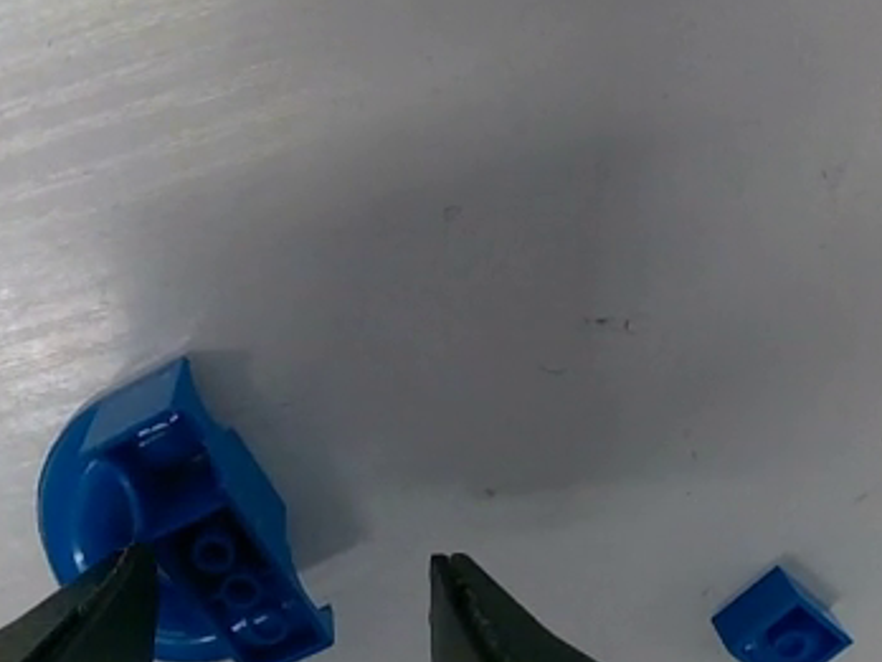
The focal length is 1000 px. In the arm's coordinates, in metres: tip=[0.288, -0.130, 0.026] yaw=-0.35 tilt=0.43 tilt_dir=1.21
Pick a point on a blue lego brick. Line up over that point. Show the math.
Blue lego brick: at (209, 551)
Spot straight below the gripper: (290, 550)
Error right in the image: about -0.013 m
Error up in the image: about 0.000 m
Image right, in the arm's axes = (cos(yaw), sin(yaw)) = (cos(-0.35), sin(-0.35)) = (0.939, -0.343)
Image up, in the arm's axes = (-sin(yaw), cos(yaw)) = (0.343, 0.939)
Move = error right * image right + error up * image up = -0.013 * (0.939, -0.343) + 0.000 * (0.343, 0.939) = (-0.012, 0.004) m
New position = tip + move = (0.288, -0.130) + (-0.012, 0.004) = (0.276, -0.126) m
Length of the move = sqrt((-0.012)^2 + 0.004^2) = 0.013 m
Lined up already (within 0.02 m)? 0.013 < 0.02, so yes
